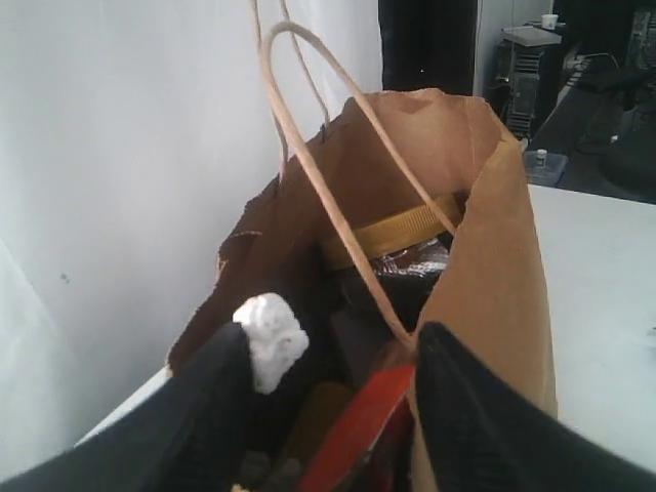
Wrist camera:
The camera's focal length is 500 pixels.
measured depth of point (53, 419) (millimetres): 536
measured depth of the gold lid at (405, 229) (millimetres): 292
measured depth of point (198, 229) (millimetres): 635
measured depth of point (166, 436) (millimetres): 72
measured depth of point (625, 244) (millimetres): 610
